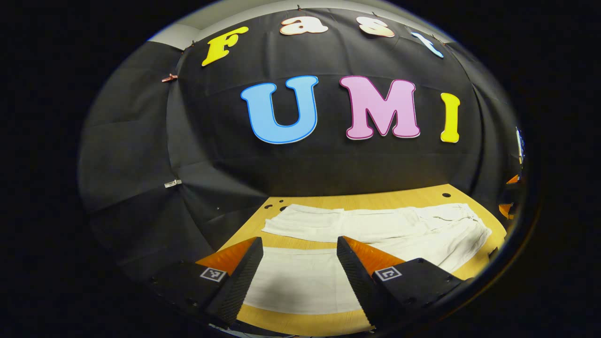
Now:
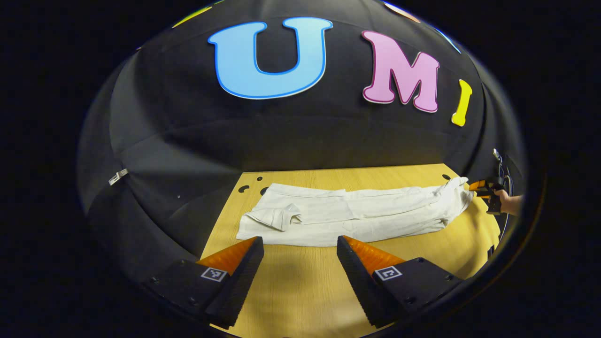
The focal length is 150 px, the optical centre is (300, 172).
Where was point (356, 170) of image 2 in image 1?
[357, 195]
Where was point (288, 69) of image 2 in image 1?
[294, 122]
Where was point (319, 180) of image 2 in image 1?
[325, 202]
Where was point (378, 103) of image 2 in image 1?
[360, 140]
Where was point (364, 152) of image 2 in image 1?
[359, 179]
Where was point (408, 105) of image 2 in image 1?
[388, 136]
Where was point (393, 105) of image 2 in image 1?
[373, 138]
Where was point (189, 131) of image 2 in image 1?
[232, 162]
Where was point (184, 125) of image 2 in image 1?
[228, 157]
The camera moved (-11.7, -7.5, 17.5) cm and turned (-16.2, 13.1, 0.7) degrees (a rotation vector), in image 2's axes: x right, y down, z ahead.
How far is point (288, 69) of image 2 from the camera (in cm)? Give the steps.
Same point in image 1: (294, 122)
Lens distortion: too large to triangulate
Depth by eye ≈ 28.5 cm
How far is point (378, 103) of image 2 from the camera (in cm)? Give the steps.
Same point in image 1: (360, 140)
Lens distortion: too large to triangulate
Depth by eye ≈ 36.1 cm
